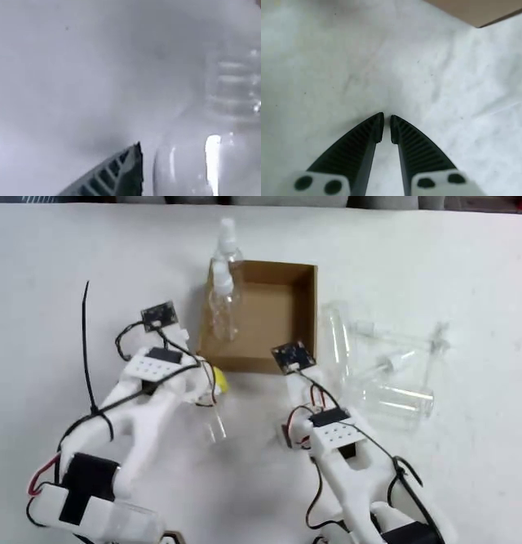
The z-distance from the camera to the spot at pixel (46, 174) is 0.138 m.
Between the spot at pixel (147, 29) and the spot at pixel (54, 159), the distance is 0.049 m.
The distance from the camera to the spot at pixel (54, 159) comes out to 0.137 m.
